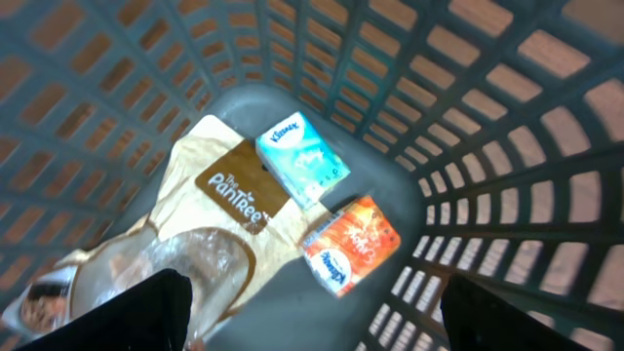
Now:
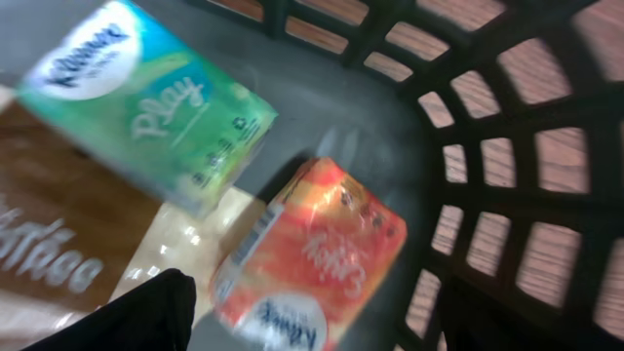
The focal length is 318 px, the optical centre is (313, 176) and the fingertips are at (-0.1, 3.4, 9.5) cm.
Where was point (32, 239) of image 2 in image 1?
[241, 196]
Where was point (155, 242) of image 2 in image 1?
[283, 214]
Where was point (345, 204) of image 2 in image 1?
[373, 218]
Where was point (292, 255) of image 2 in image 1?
[343, 234]
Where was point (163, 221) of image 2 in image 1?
[288, 206]
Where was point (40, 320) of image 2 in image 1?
[236, 229]
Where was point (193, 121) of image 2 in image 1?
[317, 166]
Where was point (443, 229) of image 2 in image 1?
[419, 247]
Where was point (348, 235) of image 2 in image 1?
[371, 233]
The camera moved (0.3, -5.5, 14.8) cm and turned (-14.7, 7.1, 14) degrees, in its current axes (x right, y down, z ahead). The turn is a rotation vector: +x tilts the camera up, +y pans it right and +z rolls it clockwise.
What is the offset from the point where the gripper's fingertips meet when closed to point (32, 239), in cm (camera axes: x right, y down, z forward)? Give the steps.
In image 1: (241, 196)
Lens distortion: small
Without the rotation = (241, 196) rotated by (14.7, -7.1, -14) degrees = (195, 136)
Disparity in x = 195 - 32 = 163 px
Pixels from centre = 195 - 313 = -118 px
Depth = (focal length * move right - pixels from centre * move ahead) / disparity = (318 * 0.3 - (-118) * 14.8) / 163 = (95.4 - (-1746.4)) / 163 = 1841.8 / 163 = 11.3 cm
Right of the camera = (x - centre x) * depth / focal length = (32 - 313) * 11.3 / 318 = -10.0 cm
Down from the camera = (y - centre y) * depth / focal length = (239 - 176) * 11.3 / 318 = 2.2 cm
Offset = (right, down, depth) - fingertips = (-10.0, 2.2, 11.3) - (-0.1, 3.4, 9.5) = (-9.9, -1.2, 1.8) cm
Between the fingers? no
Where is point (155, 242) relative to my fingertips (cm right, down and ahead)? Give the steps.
In image 1: (283, 214)
Lens distortion: small
Without the rotation = (283, 214) rotated by (14.7, -7.1, -14) degrees = (243, 144)
Disparity in y = 144 - 242 = -98 px
Pixels from centre = 144 - 176 = -32 px
Depth = (focal length * move down - pixels from centre * move ahead) / disparity = (318 * (-5.5) - (-32) * 14.8) / (-98) = (-1749 - (-473.6)) / (-98) = -1275.4 / (-98) = 13.0 cm
Right of the camera = (x - centre x) * depth / focal length = (155 - 313) * 13.0 / 318 = -6.5 cm
Down from the camera = (y - centre y) * depth / focal length = (242 - 176) * 13.0 / 318 = 2.7 cm
Offset = (right, down, depth) - fingertips = (-6.5, 2.7, 13.0) - (-0.1, 3.4, 9.5) = (-6.4, -0.7, 3.5) cm
Between the fingers? no
